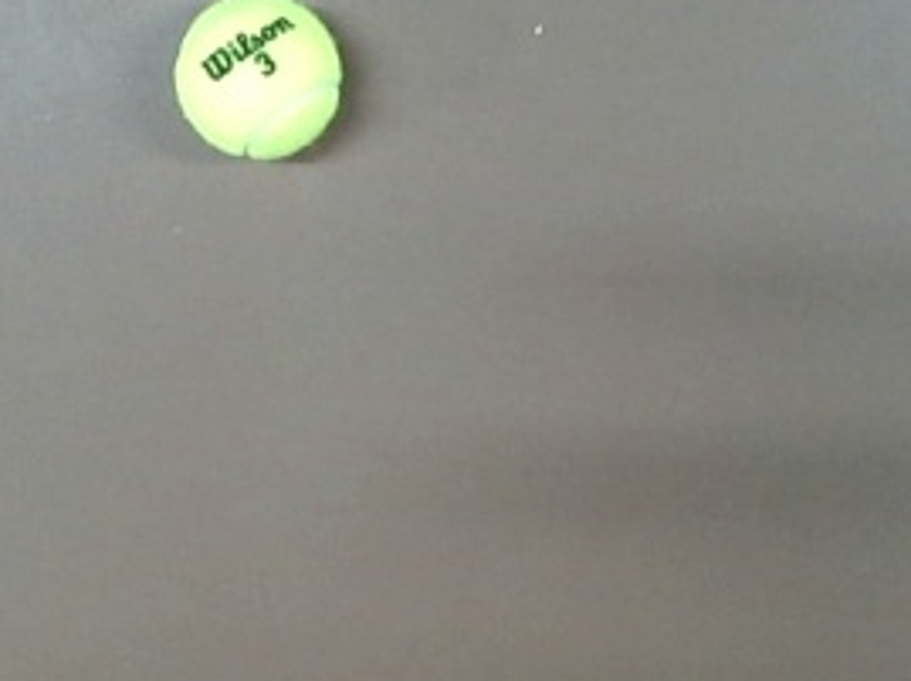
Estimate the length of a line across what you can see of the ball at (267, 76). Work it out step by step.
Real size ≈ 6.6 cm
Endpoints: (177, 76), (340, 76)
Size in pixels = 340 − 177 = 163 px
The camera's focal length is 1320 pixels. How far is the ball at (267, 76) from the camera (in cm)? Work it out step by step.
Distance = focal length × real size ÷ size in pixels = 1320 × 6.6 ÷ 163 = 53.4 cm
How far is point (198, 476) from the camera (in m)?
0.621
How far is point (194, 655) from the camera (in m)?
0.638
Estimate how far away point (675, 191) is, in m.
0.594
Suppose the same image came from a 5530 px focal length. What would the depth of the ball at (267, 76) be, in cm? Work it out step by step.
Distance = focal length × real size ÷ size in pixels = 5530 × 6.6 ÷ 163 = 223.9 cm
